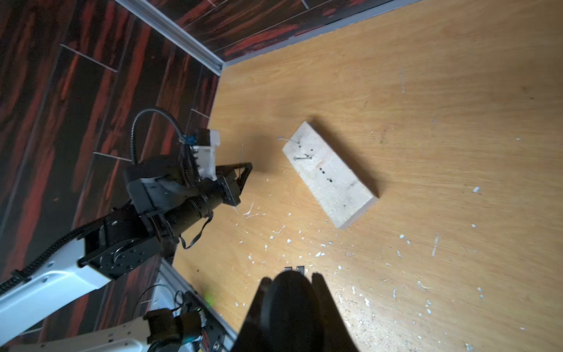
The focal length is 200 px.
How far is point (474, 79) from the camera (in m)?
0.290
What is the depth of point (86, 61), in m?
0.531
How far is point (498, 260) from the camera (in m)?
0.242
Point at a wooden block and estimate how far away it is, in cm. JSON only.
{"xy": [344, 198], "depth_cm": 33.1}
